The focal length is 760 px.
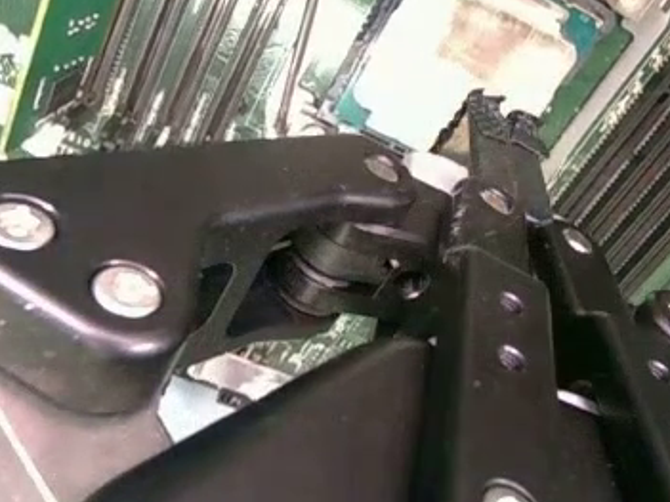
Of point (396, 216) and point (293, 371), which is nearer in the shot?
point (396, 216)

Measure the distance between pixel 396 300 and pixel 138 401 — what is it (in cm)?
4.8

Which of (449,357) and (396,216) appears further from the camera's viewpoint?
(396,216)

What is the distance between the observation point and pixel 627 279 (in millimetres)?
214

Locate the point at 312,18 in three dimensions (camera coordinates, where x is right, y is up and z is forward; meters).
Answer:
(-0.005, 0.055, 0.177)

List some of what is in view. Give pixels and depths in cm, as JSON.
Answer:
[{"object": "cpu", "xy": [468, 46], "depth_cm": 17.0}]

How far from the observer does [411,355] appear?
85mm

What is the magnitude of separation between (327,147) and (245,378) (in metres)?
0.158

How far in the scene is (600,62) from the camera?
6.90 inches

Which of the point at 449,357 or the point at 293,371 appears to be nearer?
the point at 449,357

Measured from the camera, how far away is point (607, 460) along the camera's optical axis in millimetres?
83

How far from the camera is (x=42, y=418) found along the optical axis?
0.070 m

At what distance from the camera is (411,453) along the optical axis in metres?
0.073

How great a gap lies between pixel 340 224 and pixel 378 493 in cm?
4.5

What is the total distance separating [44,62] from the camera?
16.1 centimetres

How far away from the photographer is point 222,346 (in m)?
0.102

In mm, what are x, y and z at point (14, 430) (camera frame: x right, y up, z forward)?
(-26, -15, 68)

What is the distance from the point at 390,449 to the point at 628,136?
142mm
